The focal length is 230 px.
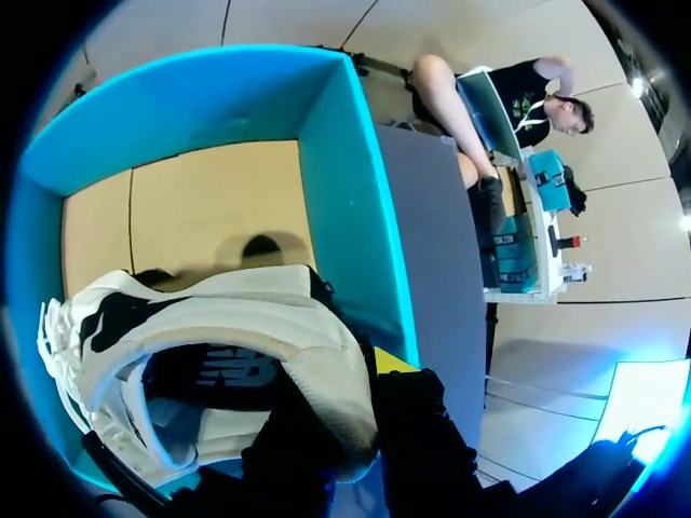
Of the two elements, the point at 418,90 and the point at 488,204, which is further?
the point at 488,204

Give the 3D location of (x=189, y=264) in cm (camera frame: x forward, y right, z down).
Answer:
(18.0, -17.0, -0.1)

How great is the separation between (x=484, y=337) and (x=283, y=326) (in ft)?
1.463

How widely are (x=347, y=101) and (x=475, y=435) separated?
0.692 metres

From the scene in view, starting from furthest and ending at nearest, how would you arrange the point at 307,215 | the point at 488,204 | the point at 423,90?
1. the point at 488,204
2. the point at 423,90
3. the point at 307,215

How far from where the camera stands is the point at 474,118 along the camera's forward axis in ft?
2.382

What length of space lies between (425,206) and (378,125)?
14.9 centimetres

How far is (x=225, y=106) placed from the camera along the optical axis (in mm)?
137

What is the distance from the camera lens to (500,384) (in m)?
1.426

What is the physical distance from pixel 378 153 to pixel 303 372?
12.3cm

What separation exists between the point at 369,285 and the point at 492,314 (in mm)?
1851

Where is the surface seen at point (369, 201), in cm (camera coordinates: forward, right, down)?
(13.5, 0.6, -3.9)

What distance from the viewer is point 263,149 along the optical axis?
0.712 ft

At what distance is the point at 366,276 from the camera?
0.514 feet

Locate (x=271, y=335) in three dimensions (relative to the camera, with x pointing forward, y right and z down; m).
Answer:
(0.080, -0.034, 0.027)

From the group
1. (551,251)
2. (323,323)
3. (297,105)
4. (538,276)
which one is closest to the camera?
(323,323)

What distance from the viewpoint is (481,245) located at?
122.3 centimetres

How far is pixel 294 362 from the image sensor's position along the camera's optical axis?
0.243 feet

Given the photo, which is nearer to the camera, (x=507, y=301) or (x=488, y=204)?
(x=488, y=204)

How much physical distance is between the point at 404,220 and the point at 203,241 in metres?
0.256

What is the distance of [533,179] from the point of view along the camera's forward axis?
2.714ft

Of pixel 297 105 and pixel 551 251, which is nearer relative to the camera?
pixel 297 105

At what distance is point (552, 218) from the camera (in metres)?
0.908
